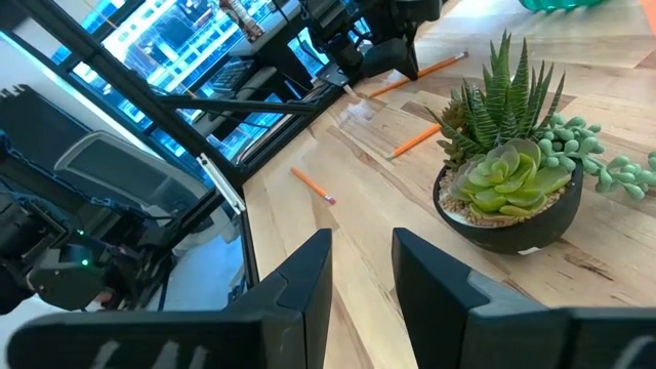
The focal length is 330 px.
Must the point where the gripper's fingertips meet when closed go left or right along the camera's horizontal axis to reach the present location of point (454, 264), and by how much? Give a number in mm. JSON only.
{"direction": "right", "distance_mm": 18}

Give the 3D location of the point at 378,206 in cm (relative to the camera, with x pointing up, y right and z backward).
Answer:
(-2.6, 5.4, -40.2)

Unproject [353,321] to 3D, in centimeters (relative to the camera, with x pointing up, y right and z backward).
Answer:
(-12.8, 1.8, -31.2)

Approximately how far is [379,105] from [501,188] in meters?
0.393

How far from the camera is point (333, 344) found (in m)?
0.308

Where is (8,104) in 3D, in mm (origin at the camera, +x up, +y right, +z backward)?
(689, -2758, -2790)

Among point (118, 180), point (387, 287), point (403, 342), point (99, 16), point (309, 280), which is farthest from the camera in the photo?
point (99, 16)

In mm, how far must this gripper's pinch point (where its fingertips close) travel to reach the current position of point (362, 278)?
245

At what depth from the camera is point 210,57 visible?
134.11 inches

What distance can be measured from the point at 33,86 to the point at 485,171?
4.064m

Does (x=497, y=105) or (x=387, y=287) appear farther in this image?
(x=387, y=287)

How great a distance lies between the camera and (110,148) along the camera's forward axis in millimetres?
1354

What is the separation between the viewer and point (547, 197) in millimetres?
208

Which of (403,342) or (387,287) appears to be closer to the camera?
(403,342)

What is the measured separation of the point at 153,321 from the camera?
1.35 inches

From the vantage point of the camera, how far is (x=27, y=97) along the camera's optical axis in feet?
9.543

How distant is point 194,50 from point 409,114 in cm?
347.6

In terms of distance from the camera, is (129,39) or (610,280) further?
(129,39)

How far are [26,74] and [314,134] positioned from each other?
371.9cm

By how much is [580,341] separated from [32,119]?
12.857 feet

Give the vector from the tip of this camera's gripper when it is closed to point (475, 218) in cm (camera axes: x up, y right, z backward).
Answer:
(-0.4, 8.6, -11.7)

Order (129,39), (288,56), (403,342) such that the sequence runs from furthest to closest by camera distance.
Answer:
(129,39), (288,56), (403,342)

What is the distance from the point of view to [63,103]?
10.217 ft

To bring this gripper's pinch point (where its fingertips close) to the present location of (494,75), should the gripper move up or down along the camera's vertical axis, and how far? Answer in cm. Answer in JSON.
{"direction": "up", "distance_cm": 9.6}

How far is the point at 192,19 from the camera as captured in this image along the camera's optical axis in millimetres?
3209

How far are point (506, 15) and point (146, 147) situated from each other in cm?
380.8

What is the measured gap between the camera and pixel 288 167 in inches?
25.40
